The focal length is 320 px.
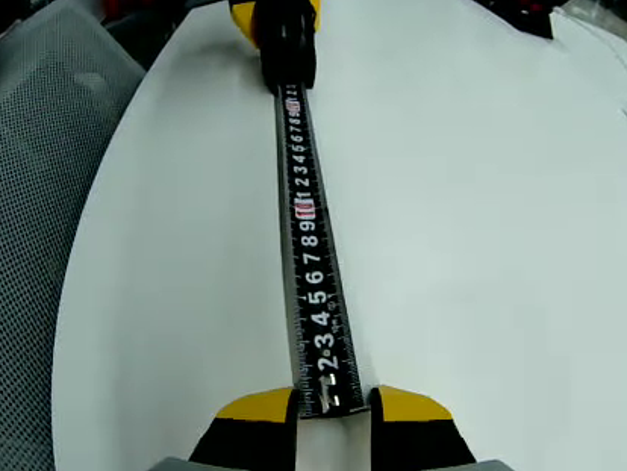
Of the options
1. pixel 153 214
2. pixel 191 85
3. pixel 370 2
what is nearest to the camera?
pixel 153 214

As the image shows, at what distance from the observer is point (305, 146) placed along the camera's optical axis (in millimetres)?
190

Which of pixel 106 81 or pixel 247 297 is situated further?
pixel 106 81

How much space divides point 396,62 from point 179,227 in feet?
0.79

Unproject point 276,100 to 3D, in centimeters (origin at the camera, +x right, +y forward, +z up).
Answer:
(-3.0, 23.4, 10.5)

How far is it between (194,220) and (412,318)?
0.429ft

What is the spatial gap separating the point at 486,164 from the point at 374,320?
13.3 cm

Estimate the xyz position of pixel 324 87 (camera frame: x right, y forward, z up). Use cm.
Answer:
(0.8, 24.4, 12.2)

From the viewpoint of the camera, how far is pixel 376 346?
13.5cm

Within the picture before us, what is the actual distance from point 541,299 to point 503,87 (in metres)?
0.21

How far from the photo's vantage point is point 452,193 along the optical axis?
178mm

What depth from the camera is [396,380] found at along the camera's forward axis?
0.412 ft

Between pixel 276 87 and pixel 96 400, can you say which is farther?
pixel 276 87

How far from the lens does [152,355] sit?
0.14 m

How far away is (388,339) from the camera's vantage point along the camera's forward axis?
0.446 feet

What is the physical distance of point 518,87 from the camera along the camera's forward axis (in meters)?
0.24

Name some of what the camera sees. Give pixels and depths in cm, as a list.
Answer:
- case (286,21): 20.6 cm
- blade (309,268): 14.5 cm

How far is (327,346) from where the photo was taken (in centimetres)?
12.3
